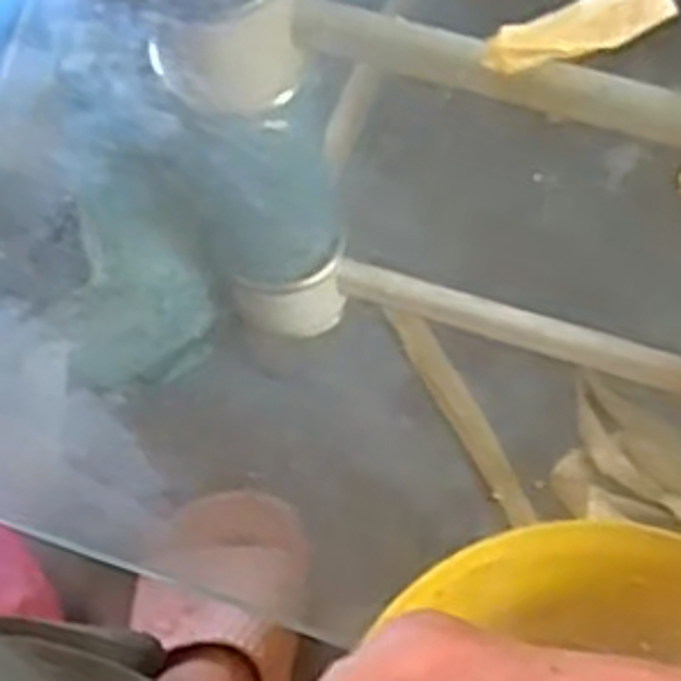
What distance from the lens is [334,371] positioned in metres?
0.907

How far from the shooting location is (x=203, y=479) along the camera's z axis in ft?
2.943

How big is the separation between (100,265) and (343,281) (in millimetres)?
164

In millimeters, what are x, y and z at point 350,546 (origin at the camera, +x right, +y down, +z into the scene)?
(7, 145, 914)

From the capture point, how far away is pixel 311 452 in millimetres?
912

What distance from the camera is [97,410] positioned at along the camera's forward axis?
82.3 cm

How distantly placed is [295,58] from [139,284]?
0.206m

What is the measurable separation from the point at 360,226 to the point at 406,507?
0.202m

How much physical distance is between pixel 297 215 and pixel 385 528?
0.249 meters

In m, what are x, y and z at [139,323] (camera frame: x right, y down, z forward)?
(-0.120, -0.009, 0.812)

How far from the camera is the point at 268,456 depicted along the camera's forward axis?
2.978 feet

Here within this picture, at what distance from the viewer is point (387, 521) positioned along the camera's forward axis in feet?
2.993

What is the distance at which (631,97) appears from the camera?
0.473 metres

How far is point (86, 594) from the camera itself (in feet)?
2.683

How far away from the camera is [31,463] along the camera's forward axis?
0.810 m

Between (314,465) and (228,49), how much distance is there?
0.360 metres

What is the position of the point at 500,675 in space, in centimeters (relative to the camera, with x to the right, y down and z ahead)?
(2.6, 5.5, 21.1)
